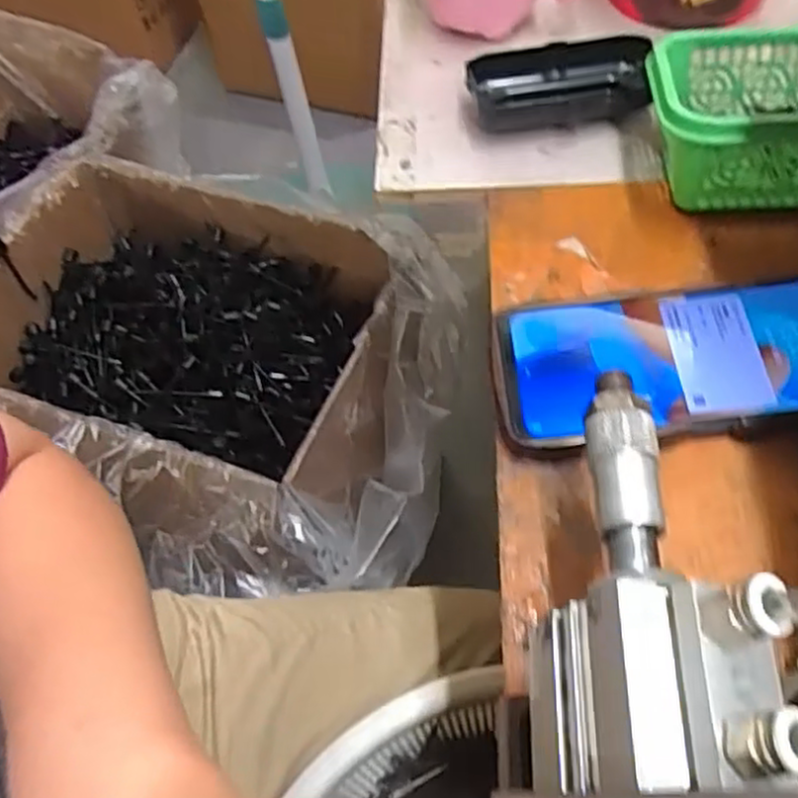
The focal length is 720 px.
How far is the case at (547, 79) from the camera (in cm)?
42.7
